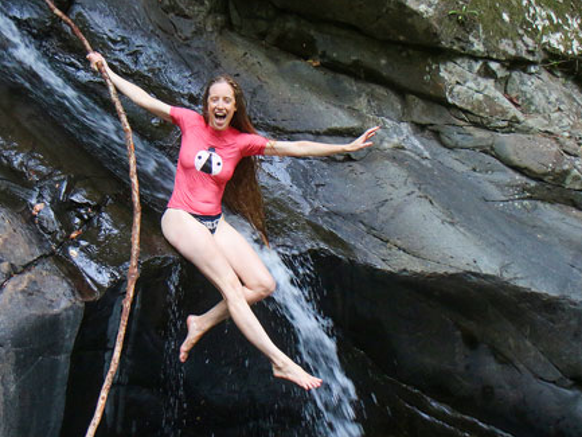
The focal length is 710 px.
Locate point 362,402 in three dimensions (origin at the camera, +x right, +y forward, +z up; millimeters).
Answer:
(557, 5875, -1465)

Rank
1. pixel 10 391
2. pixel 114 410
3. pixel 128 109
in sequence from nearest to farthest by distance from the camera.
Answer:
pixel 10 391 < pixel 114 410 < pixel 128 109

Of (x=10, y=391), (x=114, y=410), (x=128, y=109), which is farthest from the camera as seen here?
(x=128, y=109)

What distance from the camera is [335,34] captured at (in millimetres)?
6851

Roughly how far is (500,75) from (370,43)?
1281 millimetres

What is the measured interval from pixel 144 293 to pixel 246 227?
1050 millimetres

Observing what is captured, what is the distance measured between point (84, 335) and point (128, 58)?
2766 mm

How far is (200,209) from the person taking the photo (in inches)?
192

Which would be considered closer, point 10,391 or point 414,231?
point 10,391

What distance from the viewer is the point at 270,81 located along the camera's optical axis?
6739 mm

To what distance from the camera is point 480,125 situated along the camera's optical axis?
6.77m

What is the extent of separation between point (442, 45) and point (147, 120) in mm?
2829

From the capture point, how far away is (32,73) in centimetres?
646

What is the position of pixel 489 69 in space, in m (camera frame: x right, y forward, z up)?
(1.88, 6.94, 1.42)

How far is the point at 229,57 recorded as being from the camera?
6.80 m

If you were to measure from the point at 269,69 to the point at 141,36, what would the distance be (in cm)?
126

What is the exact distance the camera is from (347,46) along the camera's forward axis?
6853 millimetres

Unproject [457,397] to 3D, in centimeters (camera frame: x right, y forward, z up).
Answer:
(131, 593, -141)

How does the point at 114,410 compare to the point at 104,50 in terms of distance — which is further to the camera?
the point at 104,50

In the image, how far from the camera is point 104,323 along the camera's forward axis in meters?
5.17

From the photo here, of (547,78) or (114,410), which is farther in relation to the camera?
(547,78)

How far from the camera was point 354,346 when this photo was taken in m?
6.00

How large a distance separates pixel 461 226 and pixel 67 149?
336 centimetres
